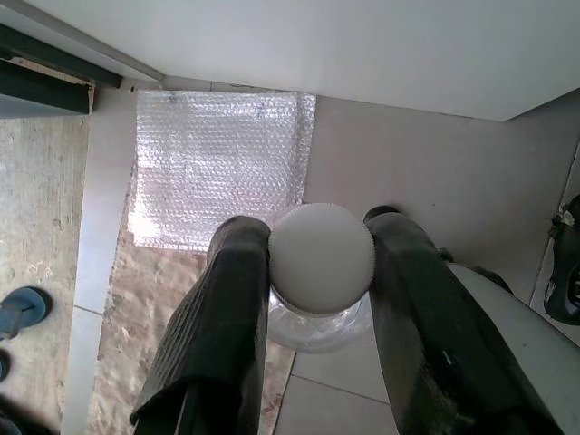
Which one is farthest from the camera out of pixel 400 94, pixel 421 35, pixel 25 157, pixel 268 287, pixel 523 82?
pixel 25 157

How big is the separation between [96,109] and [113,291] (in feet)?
1.192

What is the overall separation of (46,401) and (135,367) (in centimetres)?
32.1

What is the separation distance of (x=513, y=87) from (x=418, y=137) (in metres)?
0.201

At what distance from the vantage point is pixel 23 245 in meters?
0.849

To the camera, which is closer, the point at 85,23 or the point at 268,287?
the point at 268,287

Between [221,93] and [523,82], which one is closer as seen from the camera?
[523,82]

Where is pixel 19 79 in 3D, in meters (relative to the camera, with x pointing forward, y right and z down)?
(0.557, -0.419, -0.209)

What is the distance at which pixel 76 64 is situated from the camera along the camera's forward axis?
588mm

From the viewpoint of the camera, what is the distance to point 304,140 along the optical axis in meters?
0.620

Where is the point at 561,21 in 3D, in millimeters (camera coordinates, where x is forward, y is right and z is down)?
(242, 176, -129)

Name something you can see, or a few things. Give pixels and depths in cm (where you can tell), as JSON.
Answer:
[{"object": "clear bottle", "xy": [317, 313]}, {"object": "pale tiled floor", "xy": [408, 154], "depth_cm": 59.5}, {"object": "bubble-wrap sheet", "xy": [218, 163], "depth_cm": 65.0}]

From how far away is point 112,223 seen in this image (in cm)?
72.8

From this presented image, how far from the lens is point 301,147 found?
0.621 meters

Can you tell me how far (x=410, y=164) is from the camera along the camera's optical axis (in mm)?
596

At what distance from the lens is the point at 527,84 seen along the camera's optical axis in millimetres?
375

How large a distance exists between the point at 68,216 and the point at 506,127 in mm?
877

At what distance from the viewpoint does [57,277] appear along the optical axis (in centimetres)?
83.9
